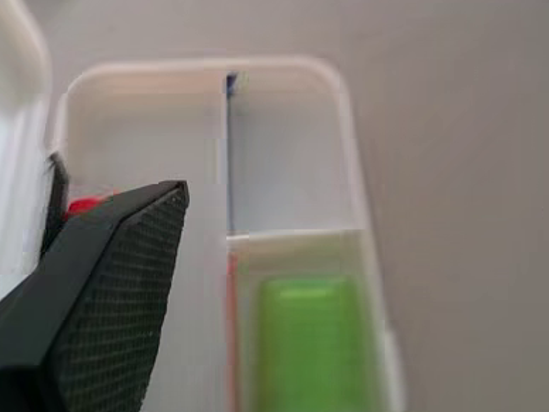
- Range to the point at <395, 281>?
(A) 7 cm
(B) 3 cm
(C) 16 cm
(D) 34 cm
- C
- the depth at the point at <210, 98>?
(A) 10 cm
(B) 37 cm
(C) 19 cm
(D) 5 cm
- C
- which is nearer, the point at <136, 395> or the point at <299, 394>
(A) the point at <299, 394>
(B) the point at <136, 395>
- B
